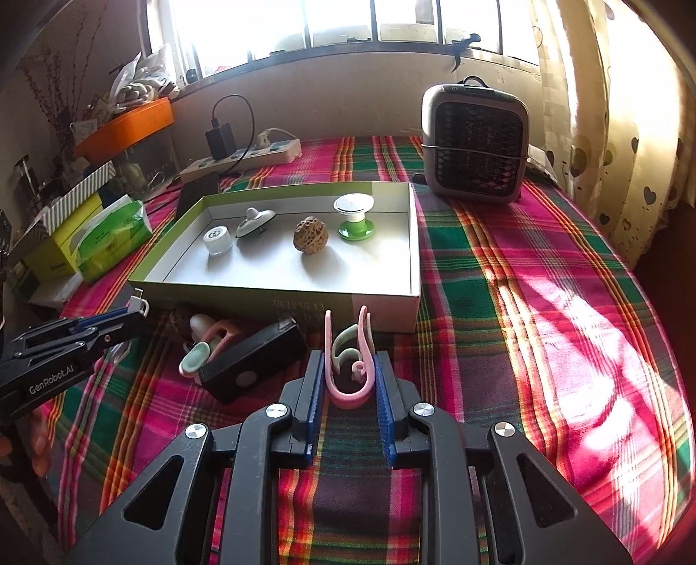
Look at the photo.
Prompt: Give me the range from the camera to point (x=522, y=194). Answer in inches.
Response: 11.4

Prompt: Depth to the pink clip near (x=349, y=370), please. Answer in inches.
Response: 4.7

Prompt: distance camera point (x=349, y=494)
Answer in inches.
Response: 4.1

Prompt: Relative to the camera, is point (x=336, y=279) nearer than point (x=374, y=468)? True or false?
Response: false

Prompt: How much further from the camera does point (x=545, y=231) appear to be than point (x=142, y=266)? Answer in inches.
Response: 1.2

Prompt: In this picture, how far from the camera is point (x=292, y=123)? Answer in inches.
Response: 20.0

